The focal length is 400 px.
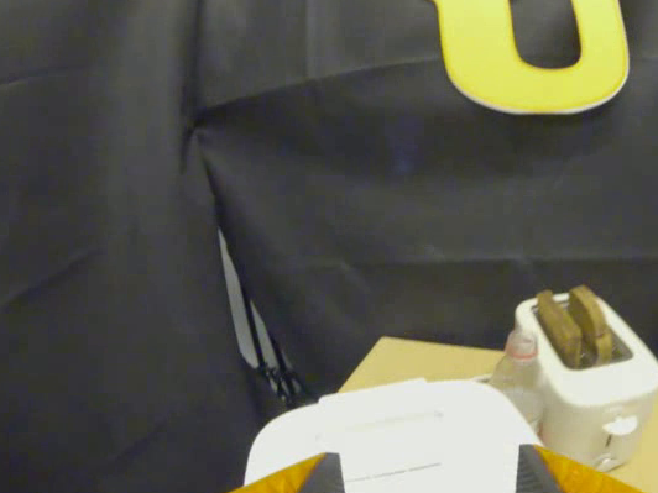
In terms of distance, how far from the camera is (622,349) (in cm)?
35.2

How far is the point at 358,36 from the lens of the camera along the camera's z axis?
0.654m

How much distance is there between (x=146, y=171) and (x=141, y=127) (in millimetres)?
106

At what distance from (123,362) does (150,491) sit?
35.2cm

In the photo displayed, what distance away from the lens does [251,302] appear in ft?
3.336

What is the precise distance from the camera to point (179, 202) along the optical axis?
0.821 meters

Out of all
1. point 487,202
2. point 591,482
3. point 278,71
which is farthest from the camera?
point 278,71

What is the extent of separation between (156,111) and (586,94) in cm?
82.1

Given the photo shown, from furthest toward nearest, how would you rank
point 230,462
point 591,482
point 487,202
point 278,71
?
point 230,462 > point 278,71 > point 487,202 > point 591,482

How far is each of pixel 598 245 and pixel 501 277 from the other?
192 mm

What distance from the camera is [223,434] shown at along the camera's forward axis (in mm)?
861

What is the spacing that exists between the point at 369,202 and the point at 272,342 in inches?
21.65

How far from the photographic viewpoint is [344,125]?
2.360ft

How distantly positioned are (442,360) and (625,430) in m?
0.412

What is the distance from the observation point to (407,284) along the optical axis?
75.8 centimetres

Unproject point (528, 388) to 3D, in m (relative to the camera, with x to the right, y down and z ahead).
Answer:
(0.218, 0.180, 0.371)

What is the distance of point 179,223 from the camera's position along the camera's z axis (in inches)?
32.35

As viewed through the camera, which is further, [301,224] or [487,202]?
[301,224]

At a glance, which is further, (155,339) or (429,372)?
(155,339)

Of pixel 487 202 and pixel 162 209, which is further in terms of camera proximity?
pixel 162 209

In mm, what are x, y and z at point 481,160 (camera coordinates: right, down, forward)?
(253, -175, 626)

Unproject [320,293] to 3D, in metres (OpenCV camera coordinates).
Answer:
(-0.019, 0.115, 0.854)

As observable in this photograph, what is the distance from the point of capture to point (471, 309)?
0.714m
